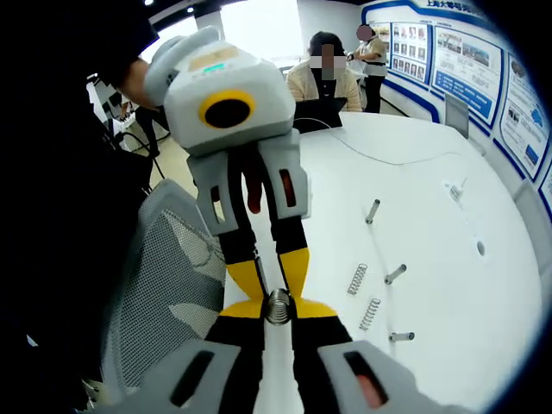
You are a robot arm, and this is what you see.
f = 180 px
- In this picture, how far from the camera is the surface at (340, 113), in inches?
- About 25.9 inches
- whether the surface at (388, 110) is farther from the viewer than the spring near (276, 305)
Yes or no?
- Yes
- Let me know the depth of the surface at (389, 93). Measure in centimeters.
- About 240.4 centimeters
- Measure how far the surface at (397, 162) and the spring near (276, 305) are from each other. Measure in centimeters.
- About 51.2 centimeters
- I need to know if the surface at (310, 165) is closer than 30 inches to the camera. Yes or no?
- Yes
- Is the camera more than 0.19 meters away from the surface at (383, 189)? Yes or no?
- Yes
